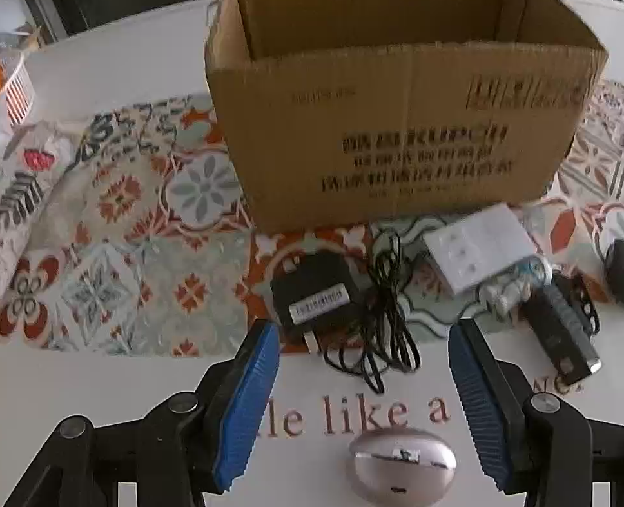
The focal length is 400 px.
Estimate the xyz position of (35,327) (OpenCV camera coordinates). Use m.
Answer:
(-0.253, 0.070, 0.292)

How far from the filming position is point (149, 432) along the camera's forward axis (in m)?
0.072

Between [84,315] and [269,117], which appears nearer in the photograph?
[269,117]

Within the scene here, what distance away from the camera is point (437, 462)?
0.190 metres

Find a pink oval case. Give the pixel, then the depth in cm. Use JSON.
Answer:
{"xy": [403, 467], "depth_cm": 19.0}

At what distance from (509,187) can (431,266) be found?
0.279ft

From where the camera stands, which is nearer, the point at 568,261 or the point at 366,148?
the point at 366,148

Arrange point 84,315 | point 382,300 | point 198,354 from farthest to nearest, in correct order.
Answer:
point 84,315
point 198,354
point 382,300

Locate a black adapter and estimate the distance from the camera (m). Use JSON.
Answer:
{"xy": [317, 298], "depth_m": 0.245}

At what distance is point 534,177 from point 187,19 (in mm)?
558

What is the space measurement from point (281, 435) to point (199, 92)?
0.366 metres

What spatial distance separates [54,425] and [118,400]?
72 mm

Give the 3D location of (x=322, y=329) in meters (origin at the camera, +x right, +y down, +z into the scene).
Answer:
(0.006, 0.048, 0.246)

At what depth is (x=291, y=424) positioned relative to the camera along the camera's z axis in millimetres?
237

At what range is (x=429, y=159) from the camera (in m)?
0.235

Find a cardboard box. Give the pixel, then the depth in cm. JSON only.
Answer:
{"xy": [401, 125], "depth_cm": 20.9}

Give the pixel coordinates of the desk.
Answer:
(40,430)

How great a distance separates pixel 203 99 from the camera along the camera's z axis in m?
0.410

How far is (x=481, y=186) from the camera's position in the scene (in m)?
0.263

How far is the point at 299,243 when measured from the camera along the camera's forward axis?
30.2 cm

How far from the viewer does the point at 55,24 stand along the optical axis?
1301mm
